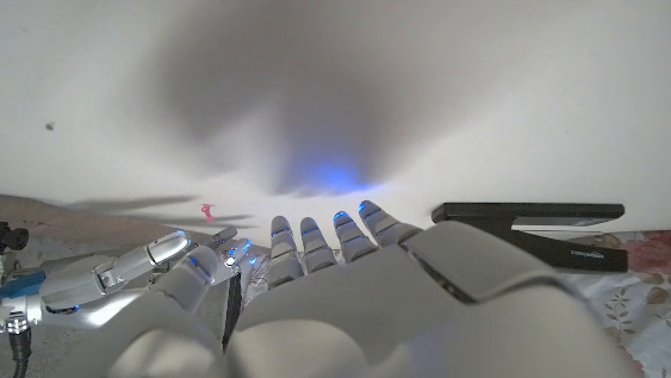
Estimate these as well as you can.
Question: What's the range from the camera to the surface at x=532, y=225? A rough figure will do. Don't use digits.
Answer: two hundred sixty-eight millimetres

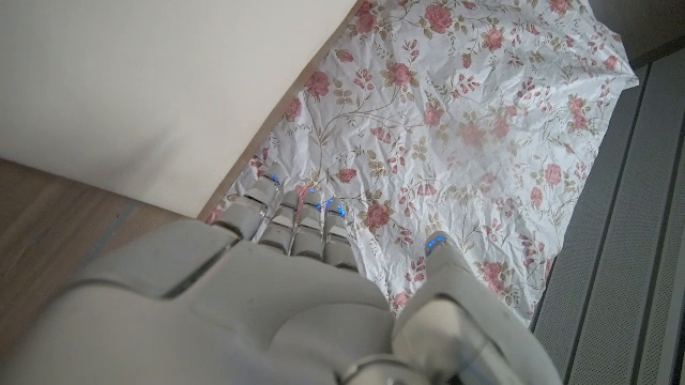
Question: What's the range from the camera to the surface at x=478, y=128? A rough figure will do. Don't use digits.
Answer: six hundred forty-four millimetres

